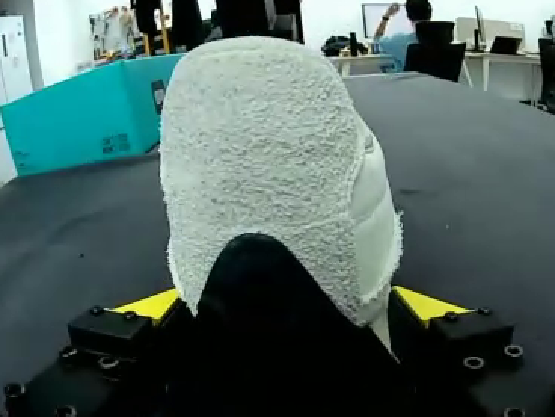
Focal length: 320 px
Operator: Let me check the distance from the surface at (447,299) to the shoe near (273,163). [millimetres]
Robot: 110 millimetres.
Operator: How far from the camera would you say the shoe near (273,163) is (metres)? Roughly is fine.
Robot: 0.08 metres.
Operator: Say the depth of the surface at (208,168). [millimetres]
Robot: 85 millimetres.
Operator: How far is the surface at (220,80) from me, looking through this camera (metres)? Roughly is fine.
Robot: 0.08 metres.
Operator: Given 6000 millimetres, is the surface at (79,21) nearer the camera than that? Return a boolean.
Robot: True
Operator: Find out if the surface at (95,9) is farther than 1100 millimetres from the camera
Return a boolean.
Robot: True
